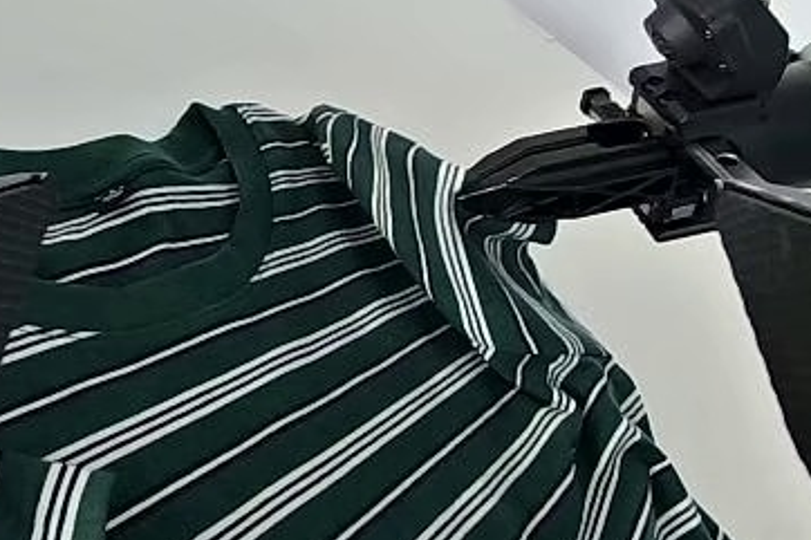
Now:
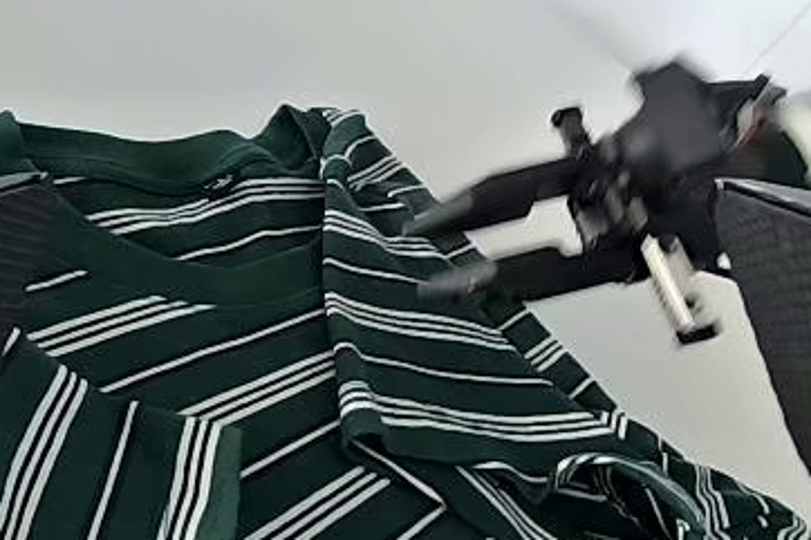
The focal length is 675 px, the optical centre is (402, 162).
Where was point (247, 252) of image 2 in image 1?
[141, 268]
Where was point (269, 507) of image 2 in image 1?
out of view
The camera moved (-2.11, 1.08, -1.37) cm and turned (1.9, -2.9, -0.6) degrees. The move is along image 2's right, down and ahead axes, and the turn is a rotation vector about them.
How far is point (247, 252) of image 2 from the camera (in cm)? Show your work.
Same point in image 1: (141, 268)
Lens distortion: small
With the camera's turn undone = (141, 268) rotated by (-1.9, 2.9, 0.6) degrees = (177, 286)
Parallax in x = 177 - 247 = -70 px
Pixels from centre = 177 - 402 = -225 px
Depth = (focal length · move right - pixels from centre · move ahead) / parallax = (675 · (-2.11) - (-225) · (-1.37)) / (-70) = (-1424.25 - 308.25) / (-70) = -1732.5 / (-70) = 24.8 cm
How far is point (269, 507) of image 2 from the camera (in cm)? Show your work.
Same point in image 1: out of view, so can't triangulate
Depth by eye ≈ 18.1 cm
